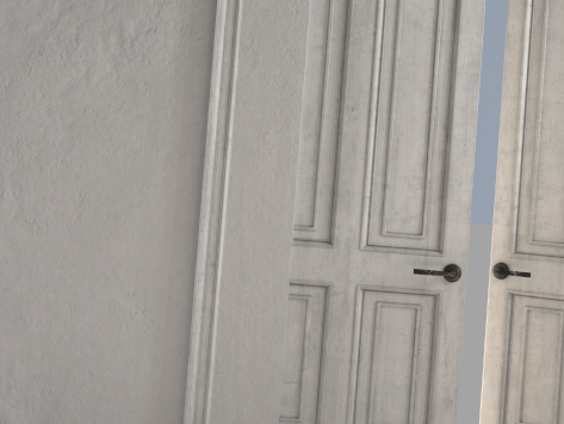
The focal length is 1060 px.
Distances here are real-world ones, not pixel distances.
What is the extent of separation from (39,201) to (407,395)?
6.17 ft

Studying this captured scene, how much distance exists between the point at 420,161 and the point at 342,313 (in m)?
0.76

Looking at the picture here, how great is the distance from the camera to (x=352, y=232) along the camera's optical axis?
4.74 m

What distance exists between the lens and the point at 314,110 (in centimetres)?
478

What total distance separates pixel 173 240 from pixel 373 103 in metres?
1.09

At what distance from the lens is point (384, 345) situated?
475 centimetres

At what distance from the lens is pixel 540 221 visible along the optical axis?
4.92 meters

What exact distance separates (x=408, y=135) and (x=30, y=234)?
178 cm

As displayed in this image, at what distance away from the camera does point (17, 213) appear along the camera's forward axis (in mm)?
4963

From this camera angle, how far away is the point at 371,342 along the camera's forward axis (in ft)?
15.6

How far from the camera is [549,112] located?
4.90m

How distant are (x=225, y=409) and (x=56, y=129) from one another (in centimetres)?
148

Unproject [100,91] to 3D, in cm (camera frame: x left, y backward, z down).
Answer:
(82, -489, -55)

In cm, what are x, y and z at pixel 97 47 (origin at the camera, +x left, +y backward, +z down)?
(84, -489, -75)

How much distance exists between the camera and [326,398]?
4.77 metres

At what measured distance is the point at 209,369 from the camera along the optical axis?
4818 mm

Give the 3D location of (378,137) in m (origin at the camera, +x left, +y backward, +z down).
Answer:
(-0.43, -4.73, -0.33)

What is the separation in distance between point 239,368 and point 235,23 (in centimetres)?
155
